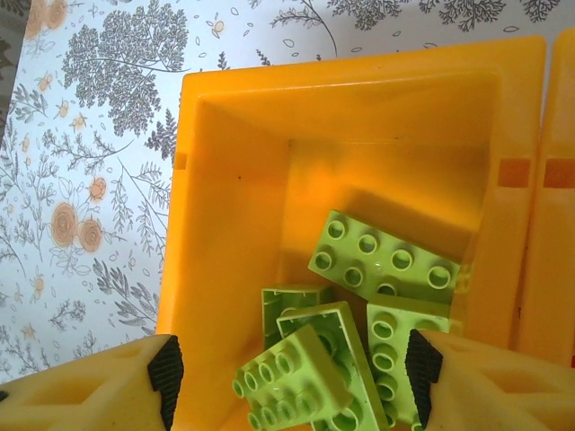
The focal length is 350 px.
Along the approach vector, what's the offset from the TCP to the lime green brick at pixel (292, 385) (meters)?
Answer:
About 0.027 meters.
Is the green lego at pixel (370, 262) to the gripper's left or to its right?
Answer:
Right.
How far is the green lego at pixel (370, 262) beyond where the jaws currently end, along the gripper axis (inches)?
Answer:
About 2.5 inches.
